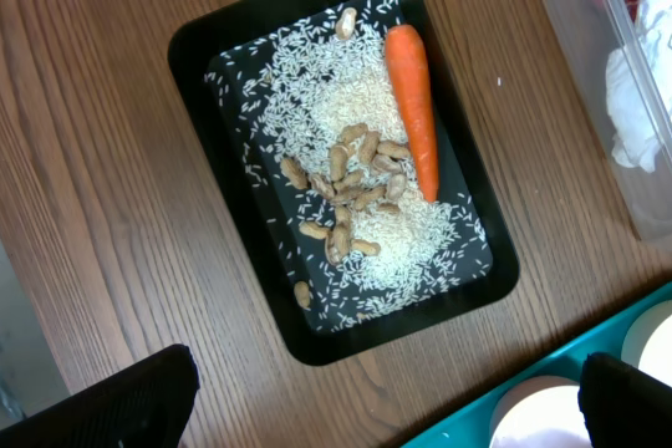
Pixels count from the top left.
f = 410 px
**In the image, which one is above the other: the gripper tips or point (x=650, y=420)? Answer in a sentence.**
In the image, the gripper tips are above point (x=650, y=420).

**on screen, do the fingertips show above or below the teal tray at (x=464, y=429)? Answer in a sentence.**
The fingertips appear above the teal tray at (x=464, y=429) in the image.

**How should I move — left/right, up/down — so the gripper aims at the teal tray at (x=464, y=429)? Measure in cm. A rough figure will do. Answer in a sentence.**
To point right at the teal tray at (x=464, y=429), I need to shift 7 cm to the right and 24 cm down.

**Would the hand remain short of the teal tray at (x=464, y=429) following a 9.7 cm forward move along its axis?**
Yes

